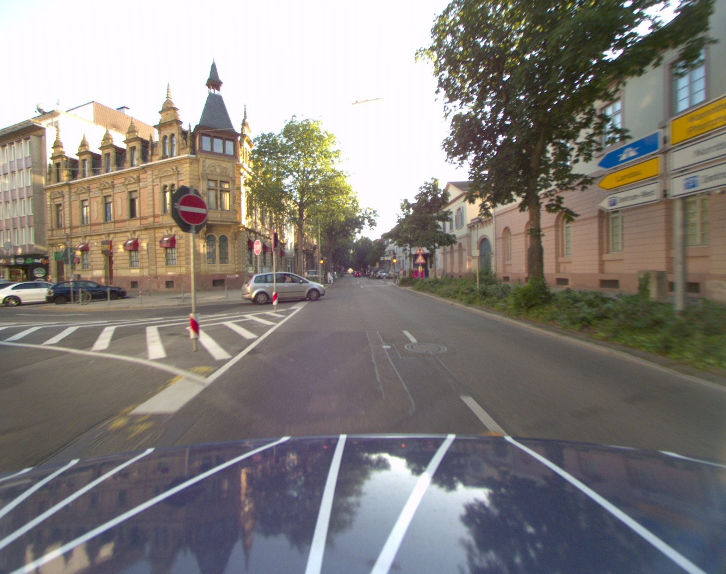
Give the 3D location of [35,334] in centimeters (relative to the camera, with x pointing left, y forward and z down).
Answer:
(994, 910, 143)

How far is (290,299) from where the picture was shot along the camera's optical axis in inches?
624

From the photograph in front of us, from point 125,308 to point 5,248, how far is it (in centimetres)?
2904

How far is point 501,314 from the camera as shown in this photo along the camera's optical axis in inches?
445

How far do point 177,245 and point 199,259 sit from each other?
7.10ft

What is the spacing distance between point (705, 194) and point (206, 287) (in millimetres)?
24950

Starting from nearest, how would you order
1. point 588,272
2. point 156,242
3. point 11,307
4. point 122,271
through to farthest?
point 588,272 → point 11,307 → point 156,242 → point 122,271

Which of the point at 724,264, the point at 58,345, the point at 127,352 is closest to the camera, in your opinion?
the point at 127,352

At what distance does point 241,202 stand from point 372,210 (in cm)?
2199

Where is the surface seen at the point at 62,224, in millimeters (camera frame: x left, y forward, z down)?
(28182, 27985, -5859)

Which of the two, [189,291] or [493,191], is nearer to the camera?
[493,191]

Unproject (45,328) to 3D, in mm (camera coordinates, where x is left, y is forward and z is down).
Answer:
(10660, 10112, 1400)

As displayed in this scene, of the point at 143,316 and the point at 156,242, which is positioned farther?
the point at 156,242

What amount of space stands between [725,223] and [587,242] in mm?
6145

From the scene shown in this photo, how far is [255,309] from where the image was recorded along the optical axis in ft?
46.5

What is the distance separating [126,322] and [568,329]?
1390 cm

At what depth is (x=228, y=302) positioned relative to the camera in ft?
56.9

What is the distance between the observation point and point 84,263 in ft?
90.4

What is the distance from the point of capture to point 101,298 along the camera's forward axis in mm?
18892

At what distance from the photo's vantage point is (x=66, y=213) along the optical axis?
27.7 m

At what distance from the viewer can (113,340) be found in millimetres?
7893

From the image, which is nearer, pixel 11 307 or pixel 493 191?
pixel 493 191

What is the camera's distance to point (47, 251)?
1149 inches
